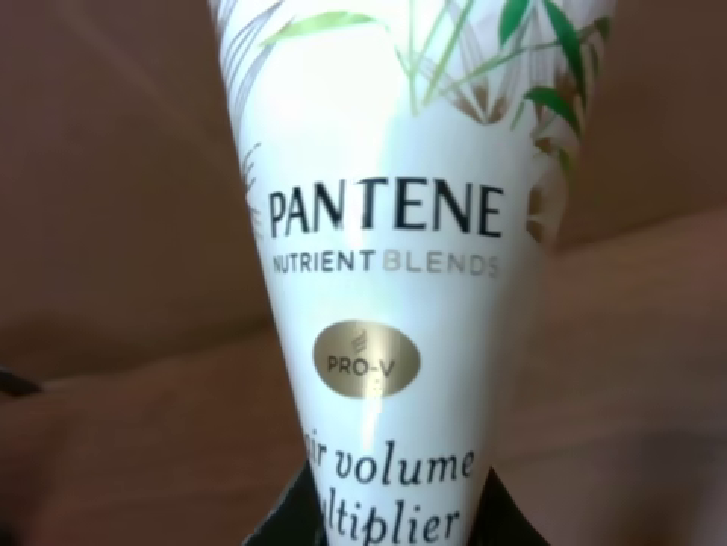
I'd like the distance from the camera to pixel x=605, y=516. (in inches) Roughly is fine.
10 in

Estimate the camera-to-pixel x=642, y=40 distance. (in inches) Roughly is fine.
10 in

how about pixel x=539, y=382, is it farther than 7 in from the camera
yep

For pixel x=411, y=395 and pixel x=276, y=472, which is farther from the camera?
pixel x=276, y=472

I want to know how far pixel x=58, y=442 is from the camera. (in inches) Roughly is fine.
24 in

